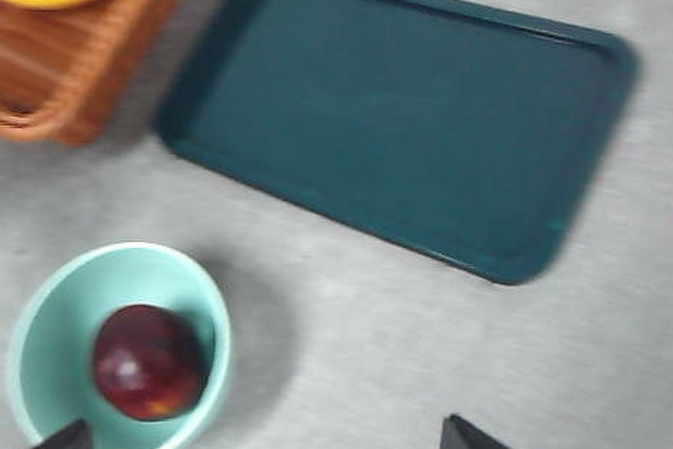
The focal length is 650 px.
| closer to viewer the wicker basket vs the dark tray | dark tray |
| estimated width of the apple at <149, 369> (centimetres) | 5.8 |
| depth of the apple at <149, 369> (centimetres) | 33.0 |
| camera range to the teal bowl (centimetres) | 35.6 |
